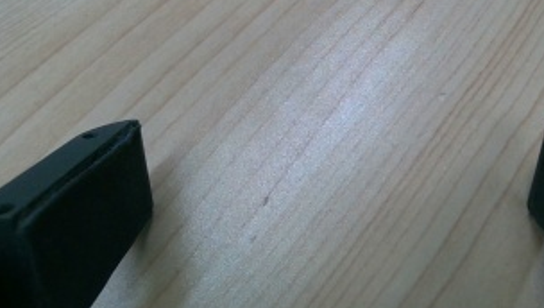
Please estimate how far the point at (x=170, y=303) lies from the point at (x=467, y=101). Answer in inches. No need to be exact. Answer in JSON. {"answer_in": 4}
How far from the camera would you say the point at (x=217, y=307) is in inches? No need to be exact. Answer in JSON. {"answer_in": 4}
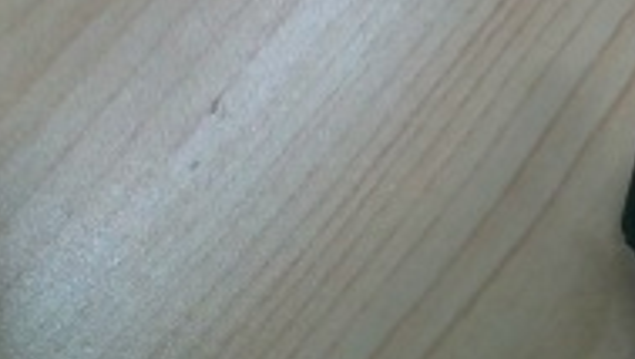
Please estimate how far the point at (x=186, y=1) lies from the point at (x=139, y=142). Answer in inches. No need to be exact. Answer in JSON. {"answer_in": 1}
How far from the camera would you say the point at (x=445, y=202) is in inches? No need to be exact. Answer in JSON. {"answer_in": 4}
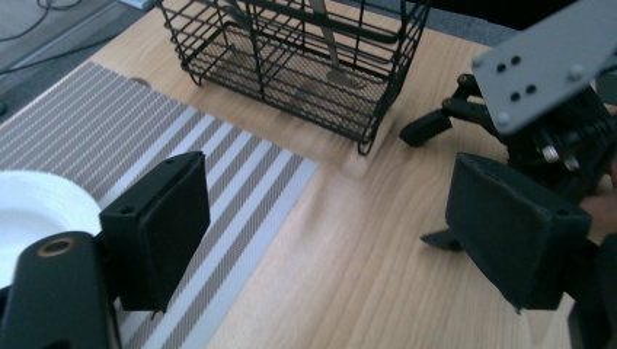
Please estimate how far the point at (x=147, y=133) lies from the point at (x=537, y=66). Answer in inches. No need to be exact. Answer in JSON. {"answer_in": 12}
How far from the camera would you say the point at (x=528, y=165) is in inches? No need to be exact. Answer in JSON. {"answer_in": 8}
